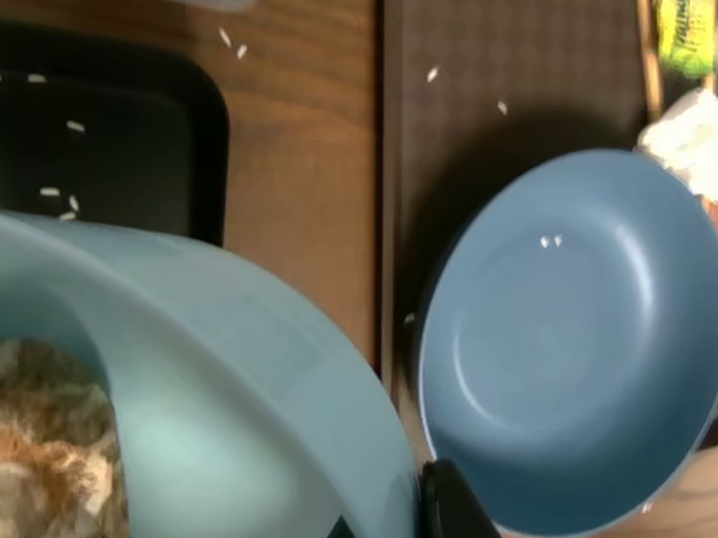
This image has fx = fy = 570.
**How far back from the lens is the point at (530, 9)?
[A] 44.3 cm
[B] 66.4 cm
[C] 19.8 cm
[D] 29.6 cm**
D

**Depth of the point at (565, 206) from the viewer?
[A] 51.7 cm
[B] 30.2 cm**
B

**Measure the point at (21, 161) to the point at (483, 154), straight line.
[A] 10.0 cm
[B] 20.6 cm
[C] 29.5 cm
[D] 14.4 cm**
B

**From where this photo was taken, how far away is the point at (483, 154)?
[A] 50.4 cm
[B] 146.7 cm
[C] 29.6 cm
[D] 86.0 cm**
C

